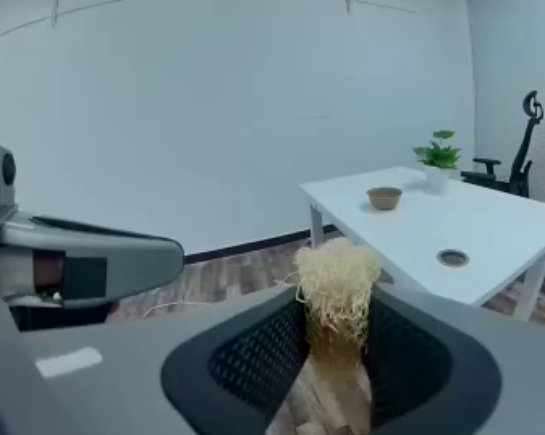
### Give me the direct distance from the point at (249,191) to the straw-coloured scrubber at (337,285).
Taking depth into account, the point at (249,191) and the straw-coloured scrubber at (337,285) are 1.93 m apart.

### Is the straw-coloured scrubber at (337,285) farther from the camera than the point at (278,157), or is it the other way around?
Of the two, the straw-coloured scrubber at (337,285) and the point at (278,157), the farther is the point at (278,157).

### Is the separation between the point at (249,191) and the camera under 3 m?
Yes.

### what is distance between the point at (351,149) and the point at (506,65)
The point at (351,149) and the point at (506,65) are 1.77 m apart.

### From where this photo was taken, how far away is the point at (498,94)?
The point at (498,94) appears at a camera distance of 1.48 m.

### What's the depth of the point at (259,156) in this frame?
The range from the camera to the point at (259,156) is 1.91 m.

